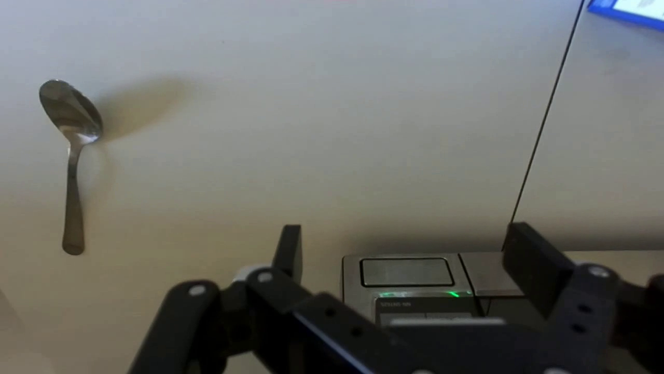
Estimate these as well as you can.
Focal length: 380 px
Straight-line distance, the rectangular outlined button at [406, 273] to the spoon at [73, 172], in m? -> About 0.260 metres
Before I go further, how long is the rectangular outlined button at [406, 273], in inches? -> About 2.6 inches
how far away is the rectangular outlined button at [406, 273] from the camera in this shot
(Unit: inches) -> About 10.9 inches
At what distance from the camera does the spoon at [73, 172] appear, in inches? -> About 11.3 inches
